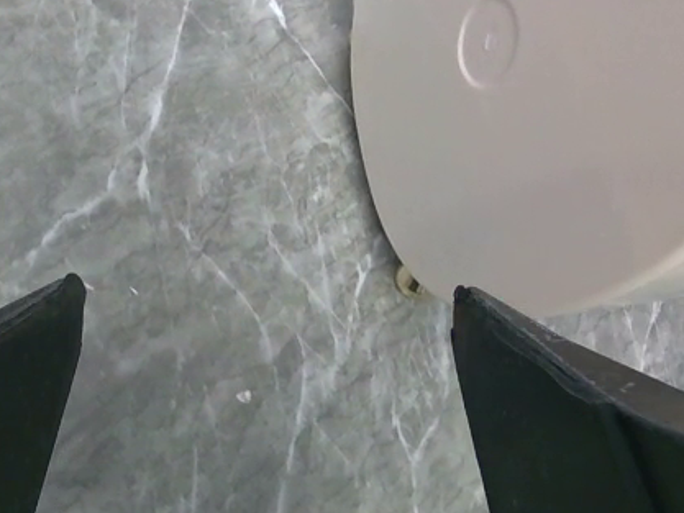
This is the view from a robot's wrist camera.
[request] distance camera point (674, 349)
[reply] approximately 46 cm
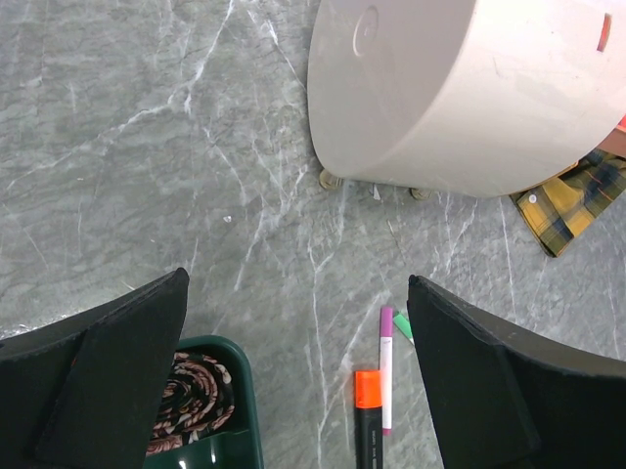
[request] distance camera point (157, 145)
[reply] approximately 35 cm
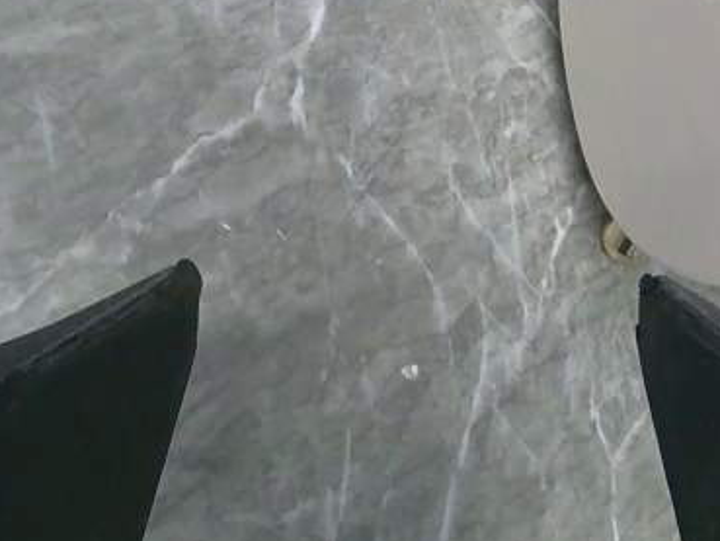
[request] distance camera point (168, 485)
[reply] approximately 28 cm
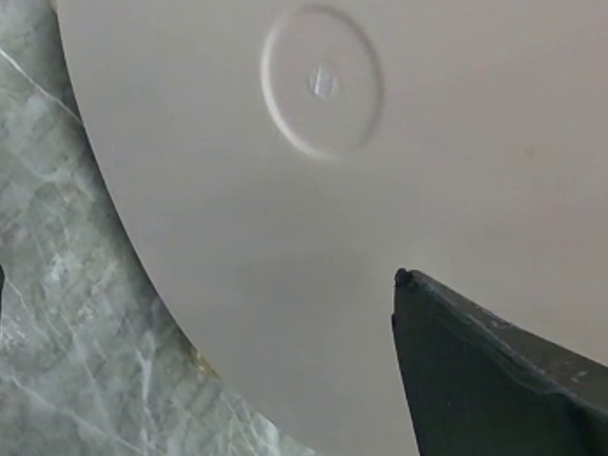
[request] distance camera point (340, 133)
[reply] approximately 16 cm
